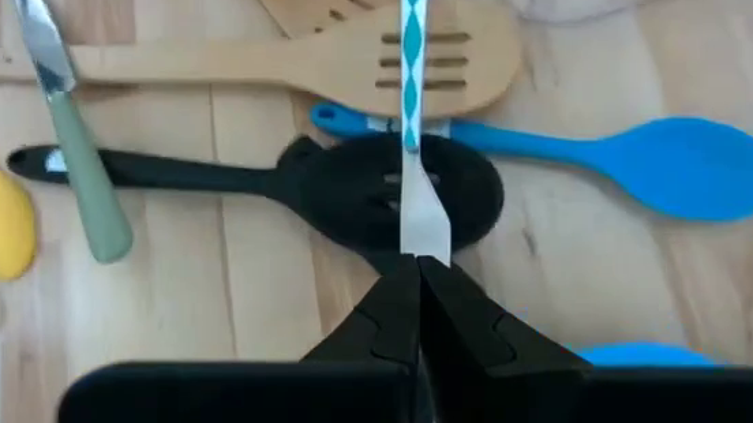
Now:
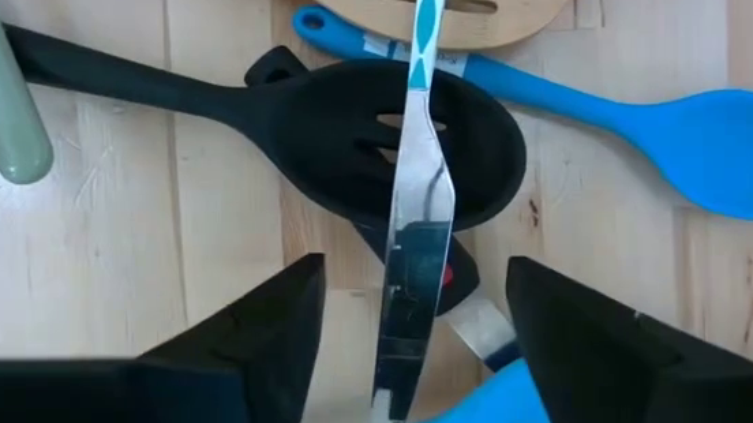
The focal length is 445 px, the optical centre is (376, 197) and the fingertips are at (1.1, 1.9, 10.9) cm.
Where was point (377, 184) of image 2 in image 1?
[388, 227]
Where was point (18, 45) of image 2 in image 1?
[107, 162]
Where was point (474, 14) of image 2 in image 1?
[448, 89]
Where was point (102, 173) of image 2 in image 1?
[166, 253]
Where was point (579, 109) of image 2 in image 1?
[549, 151]
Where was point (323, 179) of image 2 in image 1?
[347, 228]
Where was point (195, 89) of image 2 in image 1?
[239, 174]
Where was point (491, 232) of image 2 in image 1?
[496, 263]
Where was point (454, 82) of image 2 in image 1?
[442, 141]
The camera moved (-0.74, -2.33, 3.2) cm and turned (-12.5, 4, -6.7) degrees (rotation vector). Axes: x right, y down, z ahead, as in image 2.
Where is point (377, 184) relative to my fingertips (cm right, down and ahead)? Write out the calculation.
In image 1: (388, 227)
Lens distortion: small
With the camera's turn undone = (388, 227) rotated by (12.5, -4, 6.7) degrees = (359, 129)
Shift in y = 129 - 184 = -55 px
Pixels from centre = 129 - 197 = -68 px
Depth = (focal length * move down - pixels from centre * move ahead) / shift = (445 * (-2.33) - (-68) * 3.2) / (-55) = (-1036.85 - (-217.6)) / (-55) = -819.25 / (-55) = 14.9 cm
Right of the camera = (x - centre x) * depth / focal length = (377 - 376) * 14.9 / 445 = 0.0 cm
Down from the camera = (y - centre y) * depth / focal length = (184 - 197) * 14.9 / 445 = -0.4 cm
Offset = (right, down, depth) - fingertips = (0.0, -0.4, 14.9) - (1.1, 1.9, 10.9) = (-1.1, -2.3, 4.0) cm
Between the fingers? no
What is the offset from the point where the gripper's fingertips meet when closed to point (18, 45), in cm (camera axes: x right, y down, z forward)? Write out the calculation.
In image 1: (107, 162)
Lens distortion: small
With the camera's turn undone = (107, 162) rotated by (12.5, -4, 6.7) degrees = (60, 20)
Shift in x = 60 - 18 = 42 px
Pixels from centre = 60 - 376 = -316 px
Depth = (focal length * move right - pixels from centre * move ahead) / shift = (445 * (-0.74) - (-316) * 3.2) / 42 = (-329.3 - (-1011.2)) / 42 = 681.9 / 42 = 16.2 cm
Right of the camera: about -13.2 cm
Down from the camera: about -5.6 cm
Offset = (right, down, depth) - fingertips = (-13.2, -5.6, 16.2) - (1.1, 1.9, 10.9) = (-14.3, -7.5, 5.3) cm
Between the fingers? no
